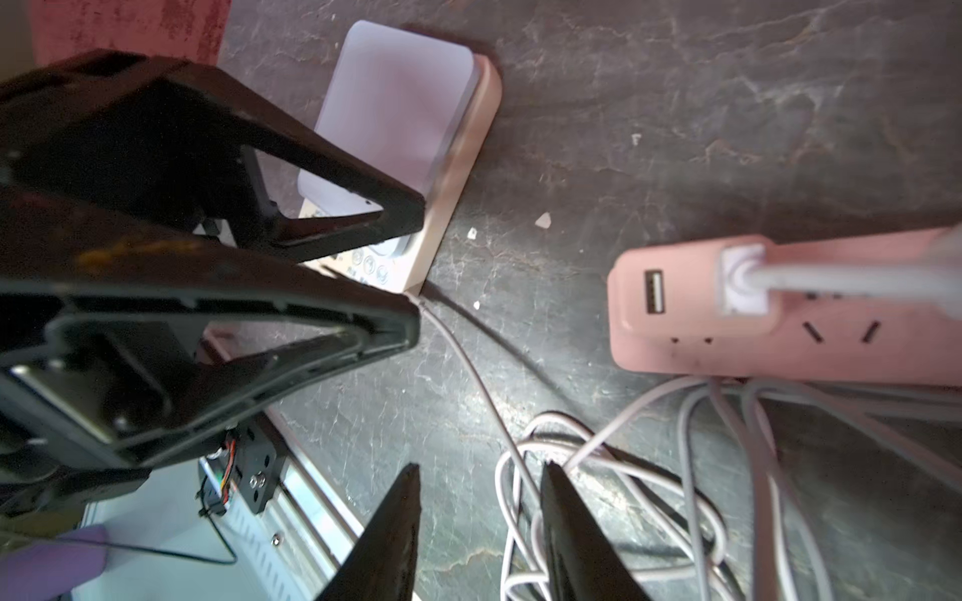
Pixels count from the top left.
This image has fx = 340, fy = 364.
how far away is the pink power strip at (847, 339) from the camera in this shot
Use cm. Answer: Approximately 11.1 centimetres.
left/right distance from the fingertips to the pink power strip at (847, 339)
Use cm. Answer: 12.1 centimetres to the right.
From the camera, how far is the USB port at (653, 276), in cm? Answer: Approximately 10.0 centimetres.
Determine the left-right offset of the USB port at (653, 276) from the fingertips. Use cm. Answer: 5.2 centimetres to the right.
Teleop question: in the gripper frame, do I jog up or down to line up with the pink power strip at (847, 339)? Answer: Up.
